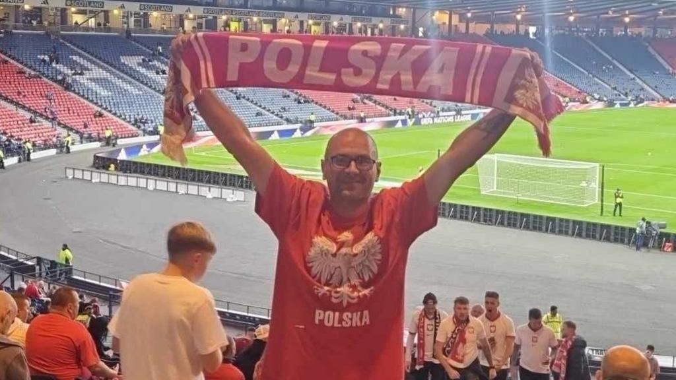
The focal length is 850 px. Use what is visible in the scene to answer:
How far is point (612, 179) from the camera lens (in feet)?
126

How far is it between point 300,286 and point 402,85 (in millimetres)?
1024

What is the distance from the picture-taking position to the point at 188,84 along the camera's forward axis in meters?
3.68

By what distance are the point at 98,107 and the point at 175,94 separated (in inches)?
2054

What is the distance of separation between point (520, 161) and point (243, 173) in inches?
491

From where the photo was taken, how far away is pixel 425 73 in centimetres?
375

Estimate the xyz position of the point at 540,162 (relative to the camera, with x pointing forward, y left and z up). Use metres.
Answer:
(38.62, -9.21, 1.24)

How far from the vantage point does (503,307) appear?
63.0ft

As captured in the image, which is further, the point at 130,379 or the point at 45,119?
the point at 45,119

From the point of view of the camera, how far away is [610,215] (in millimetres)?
30500

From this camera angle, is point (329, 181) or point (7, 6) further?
point (7, 6)

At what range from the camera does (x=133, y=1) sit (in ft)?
228

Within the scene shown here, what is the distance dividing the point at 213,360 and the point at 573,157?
44.0 metres

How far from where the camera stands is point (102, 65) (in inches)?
2400

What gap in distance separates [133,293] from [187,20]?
7509cm

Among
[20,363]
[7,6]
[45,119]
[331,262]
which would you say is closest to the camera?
[331,262]

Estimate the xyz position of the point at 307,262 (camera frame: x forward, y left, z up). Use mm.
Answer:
(3438, 121, -294)

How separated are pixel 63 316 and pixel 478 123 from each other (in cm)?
323

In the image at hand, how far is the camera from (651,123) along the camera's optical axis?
216 ft

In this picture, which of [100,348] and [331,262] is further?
[100,348]

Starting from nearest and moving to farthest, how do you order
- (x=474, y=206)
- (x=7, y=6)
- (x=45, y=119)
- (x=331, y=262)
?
(x=331, y=262) → (x=474, y=206) → (x=45, y=119) → (x=7, y=6)

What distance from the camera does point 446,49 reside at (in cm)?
371

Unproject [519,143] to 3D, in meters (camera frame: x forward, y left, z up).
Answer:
(51.25, -10.94, 2.80)
